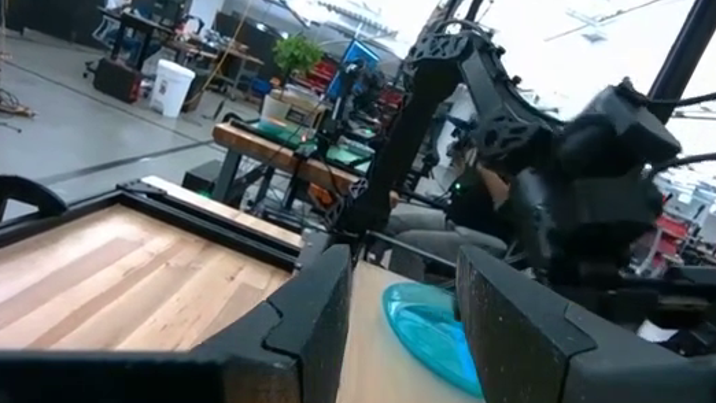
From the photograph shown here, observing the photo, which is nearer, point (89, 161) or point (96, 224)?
point (96, 224)

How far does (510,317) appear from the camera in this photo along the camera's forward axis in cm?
7.5

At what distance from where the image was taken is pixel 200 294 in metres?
0.585

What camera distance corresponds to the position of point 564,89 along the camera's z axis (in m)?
4.540

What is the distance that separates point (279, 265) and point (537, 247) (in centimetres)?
49.5

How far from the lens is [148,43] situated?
5.417 meters

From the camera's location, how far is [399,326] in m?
0.347

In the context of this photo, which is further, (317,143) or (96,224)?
(317,143)

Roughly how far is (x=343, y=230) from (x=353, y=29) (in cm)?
483.6

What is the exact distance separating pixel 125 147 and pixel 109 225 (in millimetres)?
3592

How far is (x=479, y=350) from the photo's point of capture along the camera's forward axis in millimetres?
90

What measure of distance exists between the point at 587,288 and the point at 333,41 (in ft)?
17.336

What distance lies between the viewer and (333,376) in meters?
0.085

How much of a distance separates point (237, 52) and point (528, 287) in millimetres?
5860

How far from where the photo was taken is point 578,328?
0.214 feet

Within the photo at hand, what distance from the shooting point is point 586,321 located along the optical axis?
0.221 feet

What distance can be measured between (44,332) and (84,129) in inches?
160.48

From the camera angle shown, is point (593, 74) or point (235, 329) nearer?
point (235, 329)

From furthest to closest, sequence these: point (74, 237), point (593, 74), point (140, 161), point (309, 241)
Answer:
1. point (593, 74)
2. point (140, 161)
3. point (309, 241)
4. point (74, 237)

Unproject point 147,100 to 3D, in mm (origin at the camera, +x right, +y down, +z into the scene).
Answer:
(-2509, -1206, 5301)

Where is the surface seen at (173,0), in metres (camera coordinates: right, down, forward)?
(-2.248, -2.453, 5.363)

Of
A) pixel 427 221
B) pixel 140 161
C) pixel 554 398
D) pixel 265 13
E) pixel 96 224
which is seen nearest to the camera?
pixel 554 398

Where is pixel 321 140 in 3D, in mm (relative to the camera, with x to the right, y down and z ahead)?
(-163, -277, 2006)
